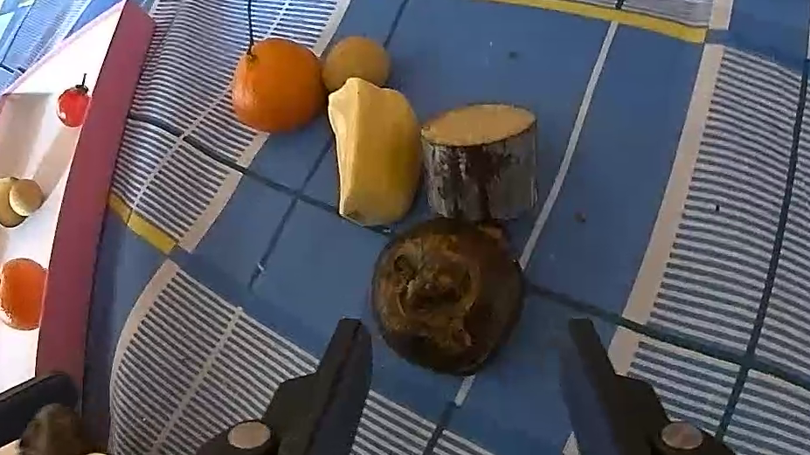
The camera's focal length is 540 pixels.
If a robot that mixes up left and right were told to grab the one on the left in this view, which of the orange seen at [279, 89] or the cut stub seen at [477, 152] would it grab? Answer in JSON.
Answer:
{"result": "the cut stub"}
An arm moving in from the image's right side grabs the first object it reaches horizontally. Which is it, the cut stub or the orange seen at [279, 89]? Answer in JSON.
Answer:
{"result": "the cut stub"}
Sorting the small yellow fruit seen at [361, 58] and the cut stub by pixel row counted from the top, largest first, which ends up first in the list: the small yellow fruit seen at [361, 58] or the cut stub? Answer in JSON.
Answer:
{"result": "the cut stub"}
